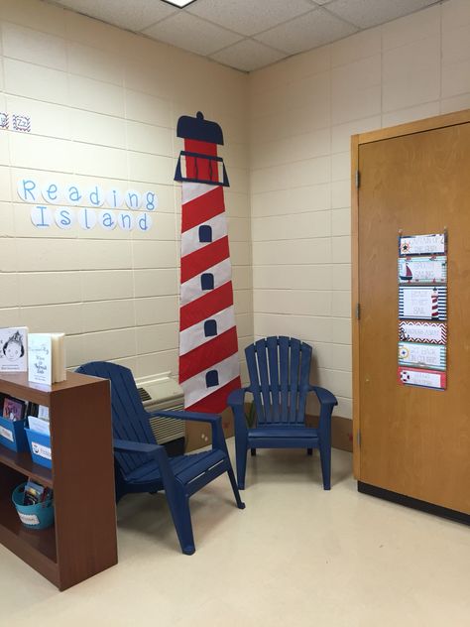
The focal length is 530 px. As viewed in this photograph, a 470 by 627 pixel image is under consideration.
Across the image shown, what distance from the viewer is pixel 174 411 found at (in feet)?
11.4

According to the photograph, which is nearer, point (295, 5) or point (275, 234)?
point (295, 5)

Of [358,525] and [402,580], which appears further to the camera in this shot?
[358,525]

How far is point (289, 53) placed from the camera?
158 inches

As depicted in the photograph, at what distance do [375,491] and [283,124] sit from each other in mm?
2819

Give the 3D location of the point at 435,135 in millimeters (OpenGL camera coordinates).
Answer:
(1079, 956, -2830)

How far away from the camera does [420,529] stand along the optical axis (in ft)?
9.46

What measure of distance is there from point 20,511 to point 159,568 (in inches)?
31.5

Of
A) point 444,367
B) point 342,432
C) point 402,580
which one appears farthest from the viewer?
point 342,432

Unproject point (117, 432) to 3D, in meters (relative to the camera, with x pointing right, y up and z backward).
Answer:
(-0.70, -0.70, -3.12)

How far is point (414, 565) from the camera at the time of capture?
8.39ft

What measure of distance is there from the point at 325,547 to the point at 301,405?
124 cm

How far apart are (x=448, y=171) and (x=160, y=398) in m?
2.28

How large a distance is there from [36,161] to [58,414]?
62.7 inches

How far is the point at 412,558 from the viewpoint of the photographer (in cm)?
262

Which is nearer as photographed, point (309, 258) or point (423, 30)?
point (423, 30)

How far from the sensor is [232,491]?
343cm

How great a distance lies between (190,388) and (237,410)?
68cm

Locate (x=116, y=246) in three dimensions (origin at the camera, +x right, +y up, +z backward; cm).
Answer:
(-80, 45, -357)

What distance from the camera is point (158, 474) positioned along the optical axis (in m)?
2.89

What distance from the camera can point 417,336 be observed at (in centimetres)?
298

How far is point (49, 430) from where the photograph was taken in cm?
249

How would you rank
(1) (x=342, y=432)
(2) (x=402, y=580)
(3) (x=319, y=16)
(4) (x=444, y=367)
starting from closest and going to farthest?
(2) (x=402, y=580)
(4) (x=444, y=367)
(3) (x=319, y=16)
(1) (x=342, y=432)
